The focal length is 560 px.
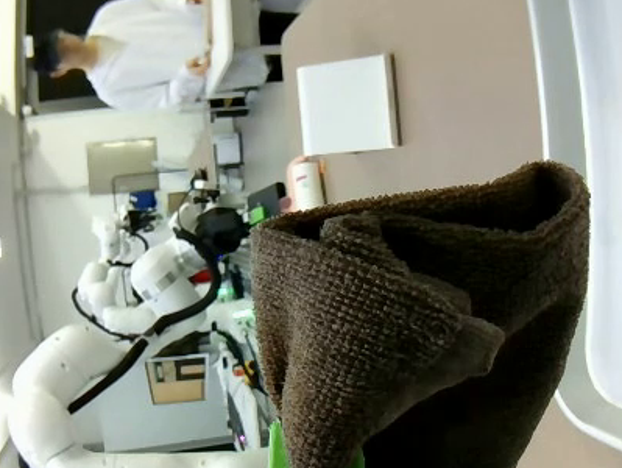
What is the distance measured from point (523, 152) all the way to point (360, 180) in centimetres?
35.0

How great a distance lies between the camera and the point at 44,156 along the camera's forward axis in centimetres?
583.4

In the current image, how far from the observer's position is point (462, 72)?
0.494 meters

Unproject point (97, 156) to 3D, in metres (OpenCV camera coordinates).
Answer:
(-2.354, -0.886, 5.986)

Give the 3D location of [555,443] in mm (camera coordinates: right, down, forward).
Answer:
(194, 161, 398)

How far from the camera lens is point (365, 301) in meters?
0.105

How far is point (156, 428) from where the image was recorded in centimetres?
561.9

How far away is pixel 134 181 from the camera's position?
6108mm

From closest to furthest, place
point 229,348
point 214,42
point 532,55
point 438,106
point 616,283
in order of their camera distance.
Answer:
1. point 616,283
2. point 532,55
3. point 438,106
4. point 214,42
5. point 229,348

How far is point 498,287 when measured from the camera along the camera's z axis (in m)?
0.115

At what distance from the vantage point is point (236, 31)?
1716 millimetres

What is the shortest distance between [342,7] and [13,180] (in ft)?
18.421

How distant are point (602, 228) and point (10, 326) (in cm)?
526.7

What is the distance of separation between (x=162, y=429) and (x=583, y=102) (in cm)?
596.6

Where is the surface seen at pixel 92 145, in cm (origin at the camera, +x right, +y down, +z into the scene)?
(-241.2, -101.2, 598.1)

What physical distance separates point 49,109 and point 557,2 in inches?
255.54

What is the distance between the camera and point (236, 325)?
235.5 cm

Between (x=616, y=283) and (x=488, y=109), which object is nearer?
(x=616, y=283)

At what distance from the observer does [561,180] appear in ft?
0.406

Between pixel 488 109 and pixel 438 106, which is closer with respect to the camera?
pixel 488 109

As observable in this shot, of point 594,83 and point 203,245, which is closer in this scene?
point 594,83

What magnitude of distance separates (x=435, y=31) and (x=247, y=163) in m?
5.234

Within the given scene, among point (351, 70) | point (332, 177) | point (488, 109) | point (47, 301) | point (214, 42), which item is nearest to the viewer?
point (488, 109)
